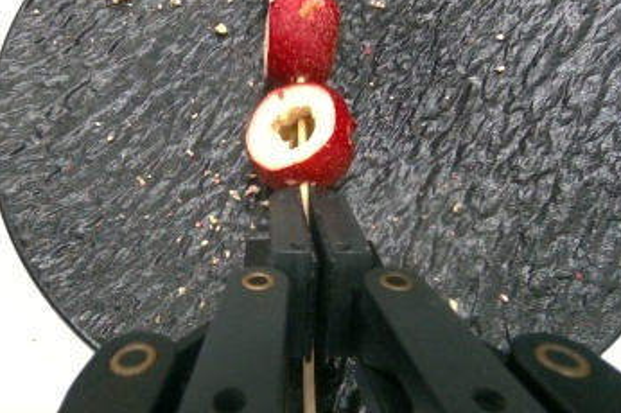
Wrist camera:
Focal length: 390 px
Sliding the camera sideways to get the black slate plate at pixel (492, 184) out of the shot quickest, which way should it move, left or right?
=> Left
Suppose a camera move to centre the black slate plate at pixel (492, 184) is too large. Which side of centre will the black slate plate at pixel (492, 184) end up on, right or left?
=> Left
